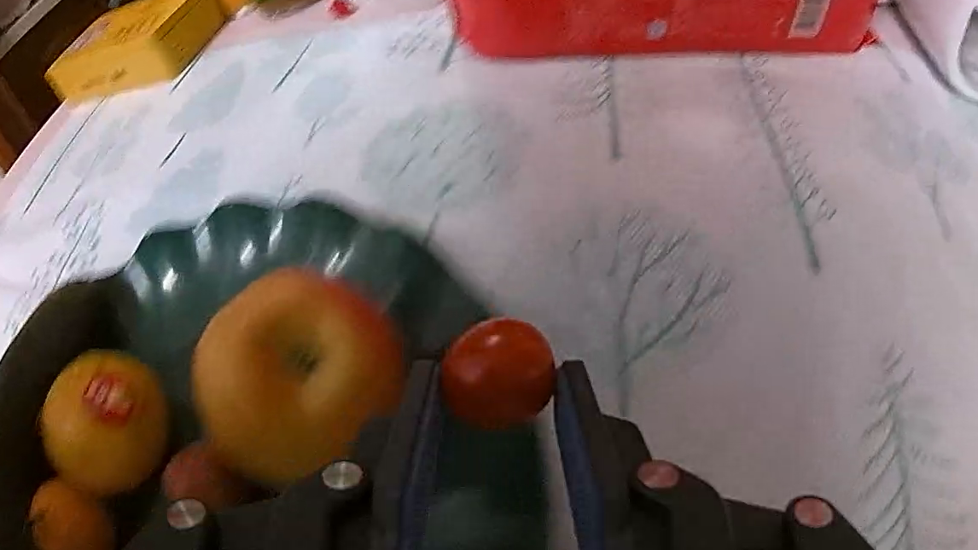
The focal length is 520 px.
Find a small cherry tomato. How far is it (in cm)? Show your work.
Location: (502, 367)
Endpoints: (440, 373), (555, 373)
Size in pixels = 555 − 440 = 115 px
Real size ≈ 2.6 cm
Depth = focal length × real size ÷ size in pixels = 520 × 2.6 ÷ 115 = 11.8 cm
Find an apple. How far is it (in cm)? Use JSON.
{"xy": [298, 359], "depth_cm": 13.2}
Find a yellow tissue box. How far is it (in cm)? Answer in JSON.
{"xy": [142, 43], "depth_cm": 33.1}
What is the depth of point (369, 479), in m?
0.08
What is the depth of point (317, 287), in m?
0.14
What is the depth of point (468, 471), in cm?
14.7
